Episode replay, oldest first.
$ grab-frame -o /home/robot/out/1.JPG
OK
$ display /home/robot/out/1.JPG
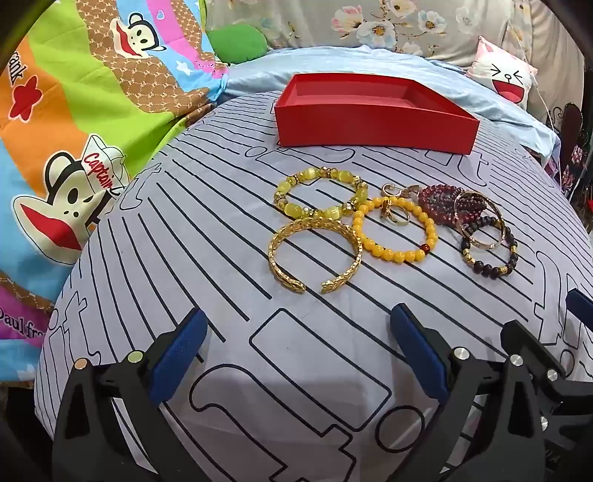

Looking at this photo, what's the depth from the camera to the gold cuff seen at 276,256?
0.150 m, roughly.
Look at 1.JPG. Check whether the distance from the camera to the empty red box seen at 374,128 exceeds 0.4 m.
No.
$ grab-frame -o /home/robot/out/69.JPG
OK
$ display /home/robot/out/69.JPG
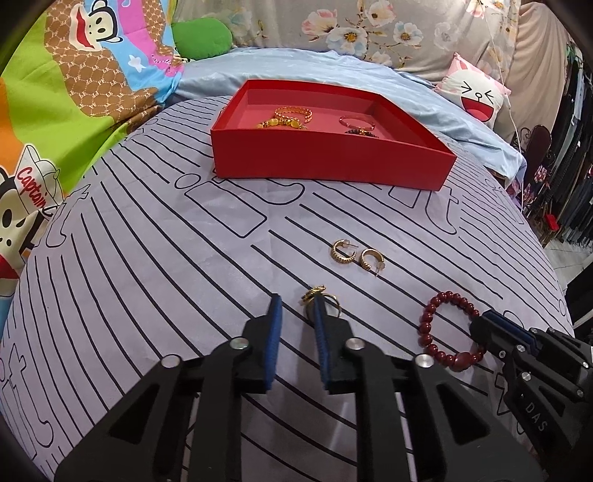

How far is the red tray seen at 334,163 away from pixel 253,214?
Straight line: 0.084 m.
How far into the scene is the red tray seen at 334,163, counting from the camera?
The camera is 0.192 m from the red tray seen at 334,163.
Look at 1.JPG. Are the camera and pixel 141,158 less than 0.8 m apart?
Yes.
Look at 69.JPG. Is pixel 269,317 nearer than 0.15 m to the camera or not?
Yes.
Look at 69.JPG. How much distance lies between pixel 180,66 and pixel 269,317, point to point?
Looks like 0.729 m.
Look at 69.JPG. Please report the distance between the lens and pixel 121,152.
0.227 m.
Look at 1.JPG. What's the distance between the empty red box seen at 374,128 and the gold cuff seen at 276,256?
0.171 m or so.
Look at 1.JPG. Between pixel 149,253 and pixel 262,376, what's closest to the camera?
Pixel 262,376 is closest.
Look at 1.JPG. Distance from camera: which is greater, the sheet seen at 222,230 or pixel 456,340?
I'd go with the sheet seen at 222,230.
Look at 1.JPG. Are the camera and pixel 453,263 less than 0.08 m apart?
No.
